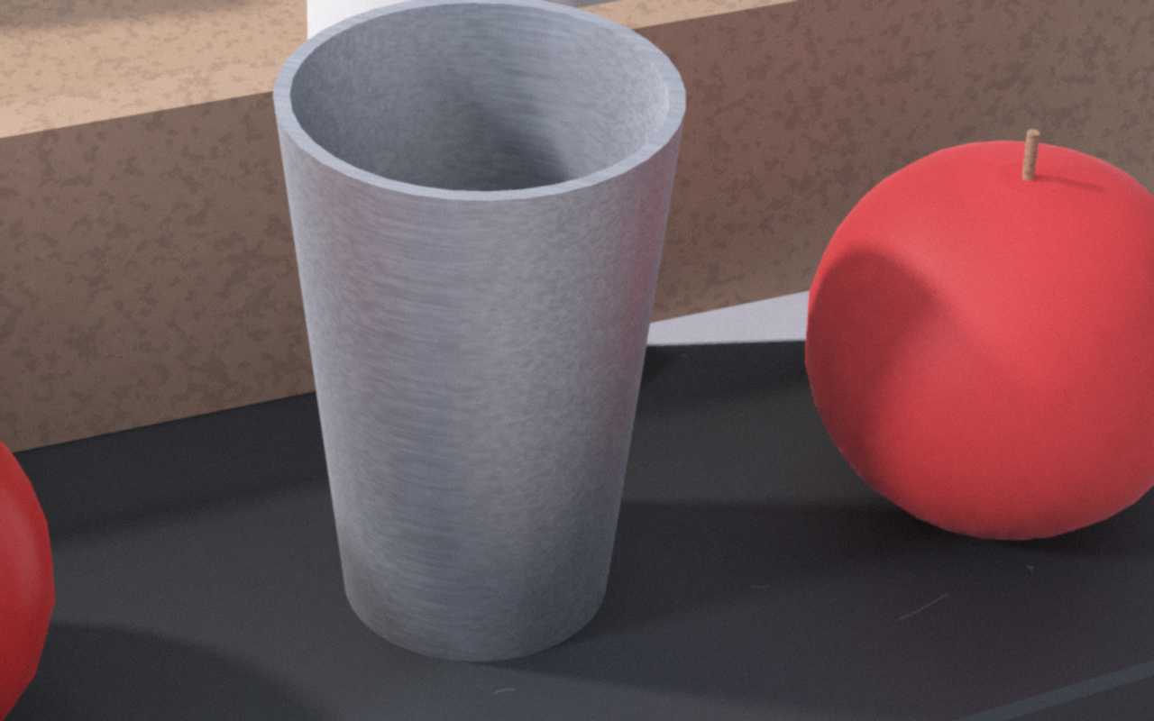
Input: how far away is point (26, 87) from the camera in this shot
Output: 82.3 cm.
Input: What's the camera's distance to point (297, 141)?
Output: 59.5 cm.
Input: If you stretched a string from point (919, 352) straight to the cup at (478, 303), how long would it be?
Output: 9.7 cm.
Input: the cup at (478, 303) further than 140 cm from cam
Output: No.
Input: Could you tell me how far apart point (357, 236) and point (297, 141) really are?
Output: 2.0 cm.
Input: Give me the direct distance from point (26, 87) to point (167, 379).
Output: 14.3 cm.
